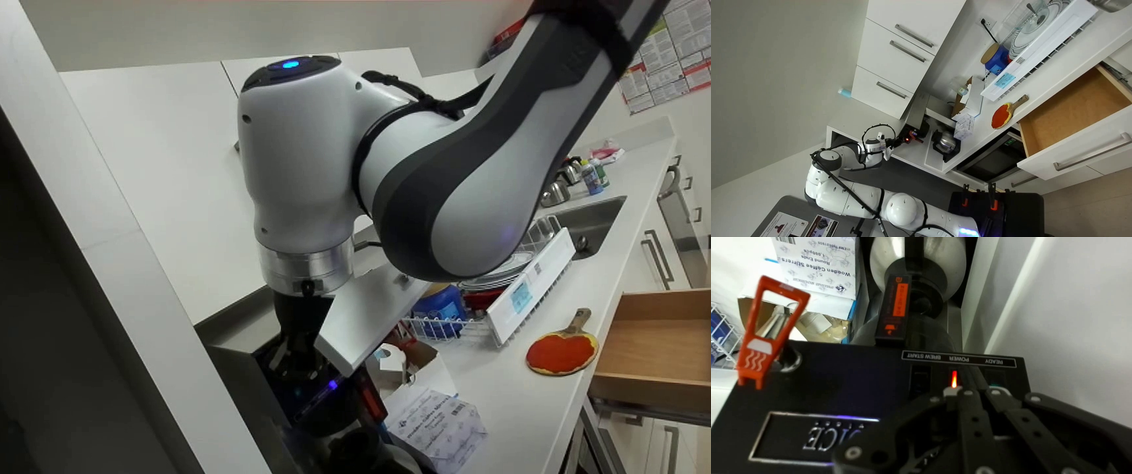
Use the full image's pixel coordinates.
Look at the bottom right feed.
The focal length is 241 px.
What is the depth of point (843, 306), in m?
0.52
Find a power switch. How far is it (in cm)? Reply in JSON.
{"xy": [954, 379], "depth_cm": 16.8}
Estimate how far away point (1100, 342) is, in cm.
20.6
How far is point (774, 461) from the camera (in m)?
0.14
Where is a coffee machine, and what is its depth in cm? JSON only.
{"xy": [842, 378], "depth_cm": 17.5}
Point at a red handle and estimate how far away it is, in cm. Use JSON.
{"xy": [760, 348], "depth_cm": 13.4}
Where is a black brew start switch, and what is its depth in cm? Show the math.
Position in the image: (920, 378)
Opposite edges: (910, 381), (930, 383)
Apparent span = sqrt((930 - 910)**2 + (383 - 381)**2) = 20 px
Physical span ~ 1.4 cm
Depth = focal length * physical span / apparent span = 241 * 1.4 / 20 = 16.9 cm
